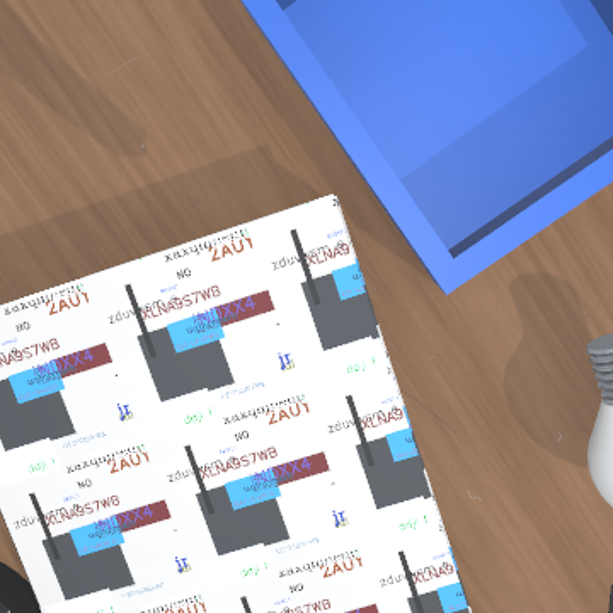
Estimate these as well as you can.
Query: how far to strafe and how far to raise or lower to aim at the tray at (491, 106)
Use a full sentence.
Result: The alignment correction needed for the tray in the tool frame is 5.8 cm to the right and 8.8 cm up.
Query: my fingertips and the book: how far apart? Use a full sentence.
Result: From the end effector fingertips to the book it is 10.0 cm.
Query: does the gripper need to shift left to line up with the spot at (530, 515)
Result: no
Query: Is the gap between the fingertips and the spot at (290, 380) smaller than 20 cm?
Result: yes
